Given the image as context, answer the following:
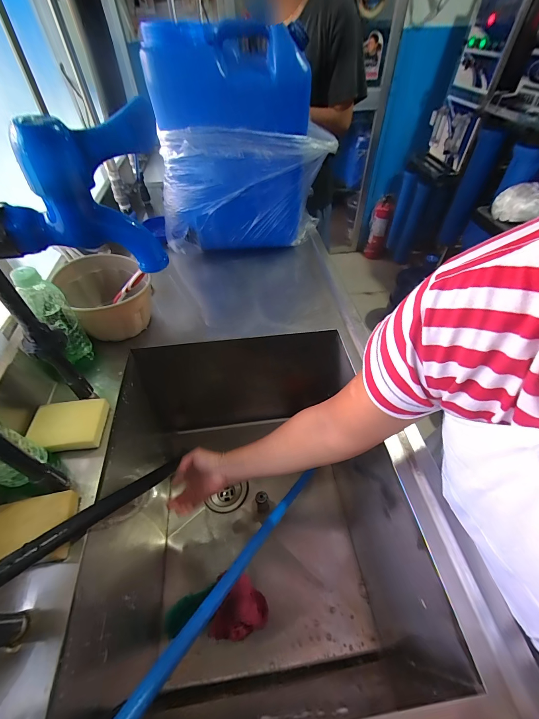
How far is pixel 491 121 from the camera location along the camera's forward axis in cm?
130.8

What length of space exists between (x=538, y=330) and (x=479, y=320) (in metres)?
0.033

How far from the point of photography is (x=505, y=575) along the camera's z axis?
277 mm

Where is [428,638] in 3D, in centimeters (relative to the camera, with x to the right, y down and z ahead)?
(21.3, 37.3, 39.6)

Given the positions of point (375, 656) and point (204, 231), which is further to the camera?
point (204, 231)

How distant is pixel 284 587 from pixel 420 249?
216.0cm

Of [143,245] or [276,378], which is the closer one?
[143,245]

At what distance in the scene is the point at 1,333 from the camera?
483 mm

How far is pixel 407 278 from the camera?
169.9cm

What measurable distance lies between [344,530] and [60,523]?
0.603 meters

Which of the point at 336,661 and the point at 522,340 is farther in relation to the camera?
the point at 336,661

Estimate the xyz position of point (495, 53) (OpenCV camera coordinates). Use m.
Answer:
(0.986, -1.336, 1.294)

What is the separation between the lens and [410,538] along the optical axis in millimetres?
403

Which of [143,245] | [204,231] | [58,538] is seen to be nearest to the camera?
[143,245]

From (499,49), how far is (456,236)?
2.484 feet

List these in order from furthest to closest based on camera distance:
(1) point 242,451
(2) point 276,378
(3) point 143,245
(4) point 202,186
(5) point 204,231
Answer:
(2) point 276,378
(5) point 204,231
(4) point 202,186
(1) point 242,451
(3) point 143,245

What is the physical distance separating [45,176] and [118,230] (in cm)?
3.9

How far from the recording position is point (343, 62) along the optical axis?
3.194 feet

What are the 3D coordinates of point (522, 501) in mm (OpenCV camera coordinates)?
(187, 104, 218)

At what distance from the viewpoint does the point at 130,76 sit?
145.9 centimetres

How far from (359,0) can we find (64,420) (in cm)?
230.2

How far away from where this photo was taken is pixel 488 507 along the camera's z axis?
261 mm

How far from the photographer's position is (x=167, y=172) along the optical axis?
65.7 centimetres
